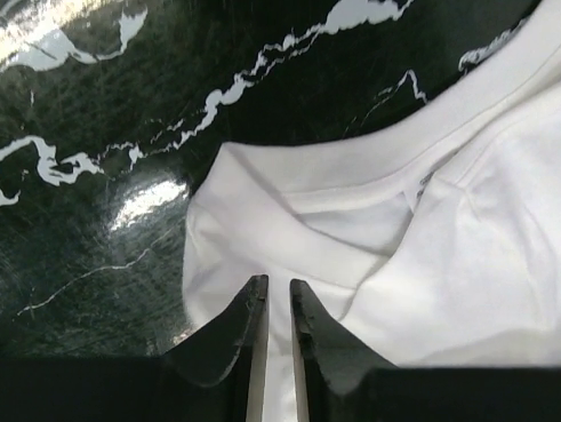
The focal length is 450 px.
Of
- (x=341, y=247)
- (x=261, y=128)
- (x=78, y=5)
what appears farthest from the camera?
(x=341, y=247)

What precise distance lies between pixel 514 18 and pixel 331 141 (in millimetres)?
83

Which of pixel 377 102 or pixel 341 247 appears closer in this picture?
pixel 377 102

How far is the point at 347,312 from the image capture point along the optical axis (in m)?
0.213

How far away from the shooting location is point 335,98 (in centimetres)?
17.6

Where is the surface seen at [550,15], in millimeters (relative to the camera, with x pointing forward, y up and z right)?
(170, 74, 102)

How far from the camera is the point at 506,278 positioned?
21.8cm

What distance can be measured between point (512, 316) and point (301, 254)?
4.82 inches

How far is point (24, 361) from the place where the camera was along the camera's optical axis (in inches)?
1.31

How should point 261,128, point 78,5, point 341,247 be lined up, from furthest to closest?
point 341,247
point 261,128
point 78,5

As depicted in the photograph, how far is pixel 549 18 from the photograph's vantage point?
0.558 feet

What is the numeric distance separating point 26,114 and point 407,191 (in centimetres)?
15.1

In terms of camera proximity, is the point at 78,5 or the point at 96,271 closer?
the point at 78,5

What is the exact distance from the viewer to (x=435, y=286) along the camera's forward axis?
215 mm

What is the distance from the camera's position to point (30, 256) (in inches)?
7.30

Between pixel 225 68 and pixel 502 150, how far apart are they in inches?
4.70

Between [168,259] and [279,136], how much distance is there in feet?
0.236

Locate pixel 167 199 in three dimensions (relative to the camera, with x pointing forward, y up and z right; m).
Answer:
(0.183, 0.005, -0.046)

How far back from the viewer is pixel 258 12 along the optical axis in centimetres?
15.9

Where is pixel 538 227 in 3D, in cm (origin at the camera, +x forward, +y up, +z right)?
(20.7, -0.8, 12.2)

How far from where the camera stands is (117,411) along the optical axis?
3.1 centimetres

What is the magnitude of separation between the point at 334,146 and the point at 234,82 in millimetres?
46

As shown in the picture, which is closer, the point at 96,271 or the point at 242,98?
the point at 242,98
